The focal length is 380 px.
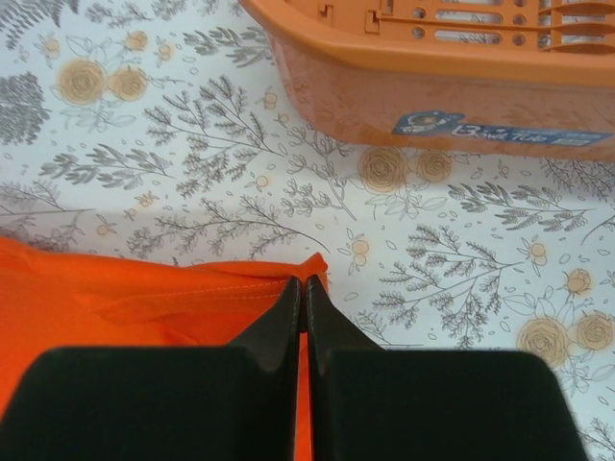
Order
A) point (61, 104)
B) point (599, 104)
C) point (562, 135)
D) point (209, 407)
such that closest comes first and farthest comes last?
point (209, 407), point (599, 104), point (562, 135), point (61, 104)

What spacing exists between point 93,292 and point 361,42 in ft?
0.810

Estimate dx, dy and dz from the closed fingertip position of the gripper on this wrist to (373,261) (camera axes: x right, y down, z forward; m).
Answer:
(0.052, 0.002, 0.145)

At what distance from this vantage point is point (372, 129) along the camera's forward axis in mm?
231

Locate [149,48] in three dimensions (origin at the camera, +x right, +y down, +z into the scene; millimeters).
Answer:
(-134, -157, 315)

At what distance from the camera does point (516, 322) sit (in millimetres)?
288

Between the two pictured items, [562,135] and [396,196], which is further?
[396,196]

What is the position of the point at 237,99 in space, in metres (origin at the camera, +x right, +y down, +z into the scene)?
(-0.058, -0.111, 0.309)

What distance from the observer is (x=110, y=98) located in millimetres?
312

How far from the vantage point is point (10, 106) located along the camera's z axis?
1.030ft

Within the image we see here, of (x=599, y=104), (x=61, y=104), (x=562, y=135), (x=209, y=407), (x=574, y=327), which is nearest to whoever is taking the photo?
(x=209, y=407)

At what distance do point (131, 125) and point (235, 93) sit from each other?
90 mm

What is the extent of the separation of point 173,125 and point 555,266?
1.065ft

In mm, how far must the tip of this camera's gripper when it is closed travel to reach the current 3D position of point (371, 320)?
157

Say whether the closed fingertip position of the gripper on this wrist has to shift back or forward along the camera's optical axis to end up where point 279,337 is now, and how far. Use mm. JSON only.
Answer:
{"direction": "back", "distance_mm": 64}

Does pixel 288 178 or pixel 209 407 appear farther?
pixel 288 178

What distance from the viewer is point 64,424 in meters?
0.030

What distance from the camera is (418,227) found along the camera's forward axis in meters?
0.296

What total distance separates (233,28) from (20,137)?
200mm

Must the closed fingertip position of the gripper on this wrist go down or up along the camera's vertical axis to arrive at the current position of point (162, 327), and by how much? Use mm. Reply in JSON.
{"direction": "down", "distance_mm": 50}

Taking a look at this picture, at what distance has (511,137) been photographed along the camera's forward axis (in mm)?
226

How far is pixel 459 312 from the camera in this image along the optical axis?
28.9 centimetres

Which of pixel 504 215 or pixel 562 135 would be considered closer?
pixel 562 135

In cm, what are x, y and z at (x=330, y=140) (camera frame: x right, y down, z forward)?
(1.8, -7.6, 30.4)

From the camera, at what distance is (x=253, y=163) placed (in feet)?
0.998

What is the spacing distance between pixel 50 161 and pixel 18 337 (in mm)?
141

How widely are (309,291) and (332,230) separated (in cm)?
17.7
